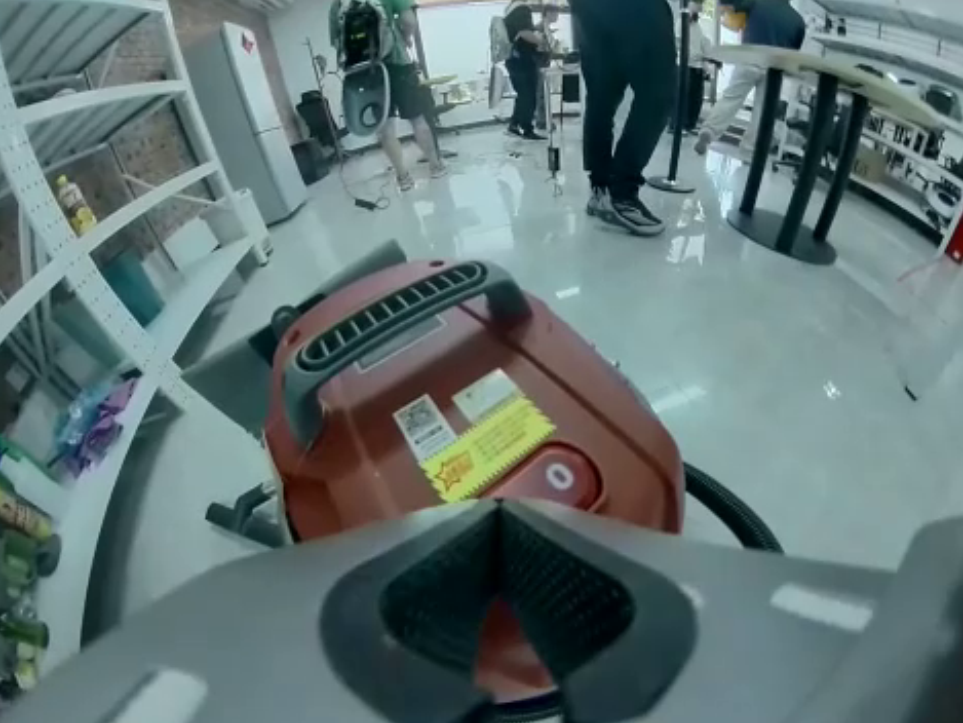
How wide is the yellow label where the fingers would close on it? Measure in cm. Answer in JSON.
=> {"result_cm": 2.6}
How far does the camera sit from the yellow label? Measure in cm. Answer in JSON.
=> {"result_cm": 13.6}
What size is the yellow label along its longest edge? Measure in cm. Answer in JSON.
=> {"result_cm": 5.9}
